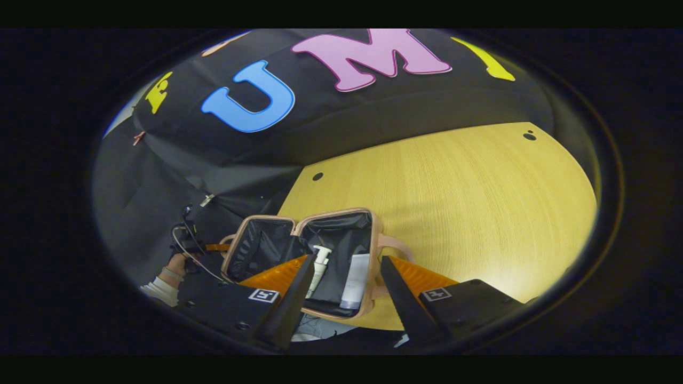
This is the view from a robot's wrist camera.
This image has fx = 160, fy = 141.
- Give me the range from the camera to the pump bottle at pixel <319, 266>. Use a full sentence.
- From where the picture was taken, the pump bottle at pixel <319, 266> is about 36 cm away.
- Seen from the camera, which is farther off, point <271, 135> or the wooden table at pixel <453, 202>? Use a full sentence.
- In this photo, of point <271, 135> and the wooden table at pixel <453, 202>, the more distant one is point <271, 135>.
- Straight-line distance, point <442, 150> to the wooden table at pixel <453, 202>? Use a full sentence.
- The distance from point <442, 150> to the wooden table at pixel <453, 202> is 23 cm.
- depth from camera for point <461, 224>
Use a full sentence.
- The camera is separated from point <461, 224> by 27 cm.
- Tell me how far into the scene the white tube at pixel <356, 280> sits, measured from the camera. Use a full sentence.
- Relative to the camera, the white tube at pixel <356, 280> sits at a depth of 29 cm.
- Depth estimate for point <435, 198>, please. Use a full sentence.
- The distance from the camera to point <435, 198> is 35 cm.
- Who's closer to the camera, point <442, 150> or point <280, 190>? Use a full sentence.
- Between point <442, 150> and point <280, 190>, the one that comes first in depth is point <442, 150>.
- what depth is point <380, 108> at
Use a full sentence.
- The distance between the camera and point <380, 108> comes out to 43 cm.
